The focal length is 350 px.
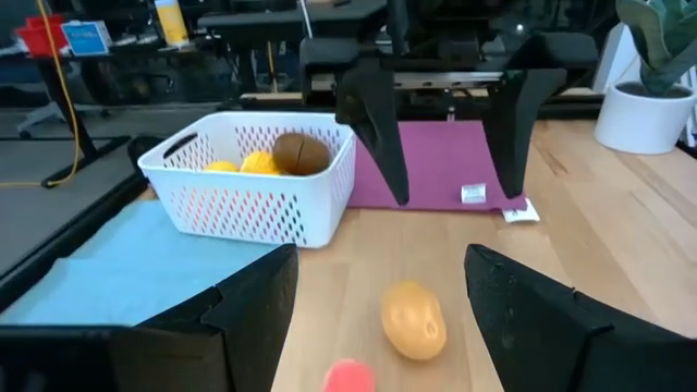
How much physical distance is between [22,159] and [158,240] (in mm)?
3053

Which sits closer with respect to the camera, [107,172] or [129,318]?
[129,318]

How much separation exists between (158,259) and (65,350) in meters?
0.344

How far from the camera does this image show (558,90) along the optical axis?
0.218 meters

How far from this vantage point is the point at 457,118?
1.939ft

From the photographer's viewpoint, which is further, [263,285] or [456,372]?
[456,372]

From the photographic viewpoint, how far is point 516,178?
0.723 ft

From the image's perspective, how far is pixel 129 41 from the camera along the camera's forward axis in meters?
1.737

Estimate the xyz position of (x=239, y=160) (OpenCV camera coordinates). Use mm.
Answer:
(-146, -51, 456)

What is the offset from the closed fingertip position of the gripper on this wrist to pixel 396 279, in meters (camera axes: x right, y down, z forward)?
(0.029, 0.049, 0.194)

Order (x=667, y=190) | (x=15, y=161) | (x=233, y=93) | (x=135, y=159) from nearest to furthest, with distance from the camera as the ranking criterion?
(x=667, y=190)
(x=135, y=159)
(x=15, y=161)
(x=233, y=93)

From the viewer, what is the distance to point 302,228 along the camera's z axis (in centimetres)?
32.2

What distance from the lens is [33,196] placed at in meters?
2.037

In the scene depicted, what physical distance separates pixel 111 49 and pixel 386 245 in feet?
6.641

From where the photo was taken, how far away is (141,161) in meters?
0.328

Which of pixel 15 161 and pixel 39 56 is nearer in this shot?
pixel 39 56

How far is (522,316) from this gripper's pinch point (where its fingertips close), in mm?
43

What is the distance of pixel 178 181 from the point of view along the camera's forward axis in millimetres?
316

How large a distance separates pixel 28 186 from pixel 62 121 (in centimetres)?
121.2

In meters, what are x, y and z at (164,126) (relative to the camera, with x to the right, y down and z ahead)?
(-1.544, -0.602, 2.898)

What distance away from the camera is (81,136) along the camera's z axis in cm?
229.3

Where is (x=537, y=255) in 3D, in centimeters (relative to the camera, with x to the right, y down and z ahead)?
(16.8, 5.0, 31.7)

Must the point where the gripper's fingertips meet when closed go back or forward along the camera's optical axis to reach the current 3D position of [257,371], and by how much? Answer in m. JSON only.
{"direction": "back", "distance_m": 0.034}

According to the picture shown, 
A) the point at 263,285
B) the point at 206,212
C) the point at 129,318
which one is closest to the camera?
the point at 263,285

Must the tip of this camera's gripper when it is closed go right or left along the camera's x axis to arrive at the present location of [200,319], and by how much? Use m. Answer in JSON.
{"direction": "left", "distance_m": 0.037}

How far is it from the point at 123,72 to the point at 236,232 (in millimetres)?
3862

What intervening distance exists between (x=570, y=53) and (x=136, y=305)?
14.32 inches
